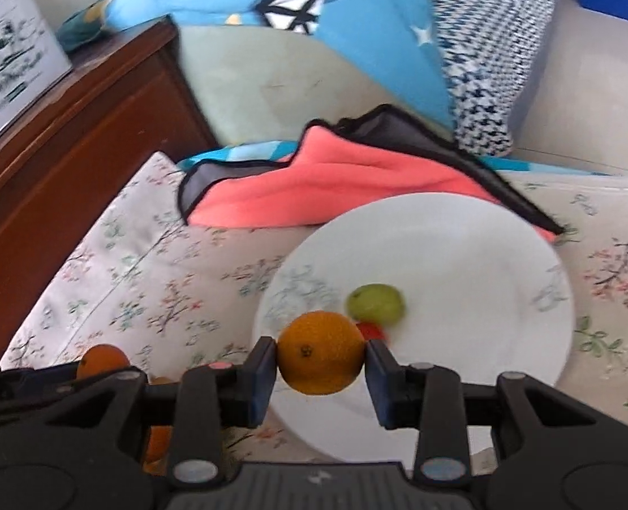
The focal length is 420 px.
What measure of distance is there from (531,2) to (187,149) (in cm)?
75.6

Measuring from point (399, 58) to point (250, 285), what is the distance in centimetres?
22.9

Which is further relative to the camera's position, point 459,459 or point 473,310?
point 473,310

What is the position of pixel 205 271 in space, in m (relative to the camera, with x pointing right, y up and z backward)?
(-0.095, -0.015, -0.360)

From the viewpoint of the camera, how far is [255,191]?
36.6 cm

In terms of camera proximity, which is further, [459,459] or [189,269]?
[189,269]

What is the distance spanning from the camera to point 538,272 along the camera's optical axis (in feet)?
0.788

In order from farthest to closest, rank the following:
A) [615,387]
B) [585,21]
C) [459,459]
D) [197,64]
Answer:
[585,21] > [197,64] > [615,387] > [459,459]

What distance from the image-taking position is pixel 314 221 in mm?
354

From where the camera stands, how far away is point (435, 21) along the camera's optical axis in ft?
1.056

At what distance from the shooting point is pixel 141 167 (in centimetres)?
45.5

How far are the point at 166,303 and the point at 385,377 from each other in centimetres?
28.7

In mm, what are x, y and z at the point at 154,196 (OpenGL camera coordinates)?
(-179, 65, -447)

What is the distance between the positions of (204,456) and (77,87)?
0.418m

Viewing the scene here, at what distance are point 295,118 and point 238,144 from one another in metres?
0.119

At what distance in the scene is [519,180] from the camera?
313mm

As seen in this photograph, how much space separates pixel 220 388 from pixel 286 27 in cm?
35.7

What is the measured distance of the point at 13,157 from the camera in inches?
12.49

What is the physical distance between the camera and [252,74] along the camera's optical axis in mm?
433

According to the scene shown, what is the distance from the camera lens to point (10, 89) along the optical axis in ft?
1.130

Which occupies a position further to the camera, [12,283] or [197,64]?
[197,64]

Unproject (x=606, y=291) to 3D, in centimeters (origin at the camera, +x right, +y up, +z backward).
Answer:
(19.1, -2.5, -22.7)

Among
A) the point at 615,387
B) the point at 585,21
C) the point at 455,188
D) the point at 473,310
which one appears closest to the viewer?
the point at 615,387
